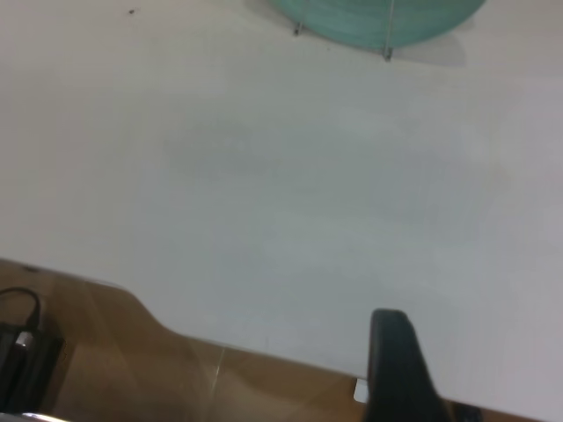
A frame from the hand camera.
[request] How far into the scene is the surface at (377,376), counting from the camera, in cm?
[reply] 9.5
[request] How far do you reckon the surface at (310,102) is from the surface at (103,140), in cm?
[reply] 17.9
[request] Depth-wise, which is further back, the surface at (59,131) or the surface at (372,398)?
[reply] surface at (59,131)
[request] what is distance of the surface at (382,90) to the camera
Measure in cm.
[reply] 46.7
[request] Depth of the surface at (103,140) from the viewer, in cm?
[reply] 45.3
